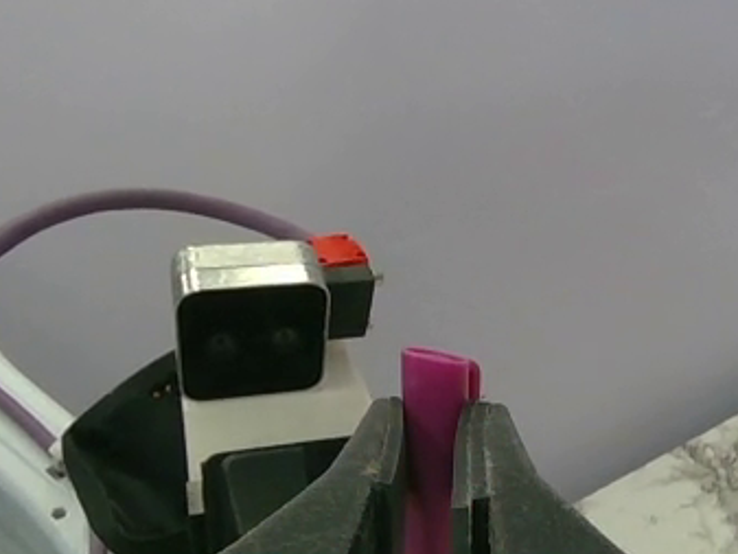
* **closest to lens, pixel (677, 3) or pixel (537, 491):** pixel (537, 491)
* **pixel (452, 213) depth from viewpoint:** 29 inches
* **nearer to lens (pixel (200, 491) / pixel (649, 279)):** pixel (200, 491)
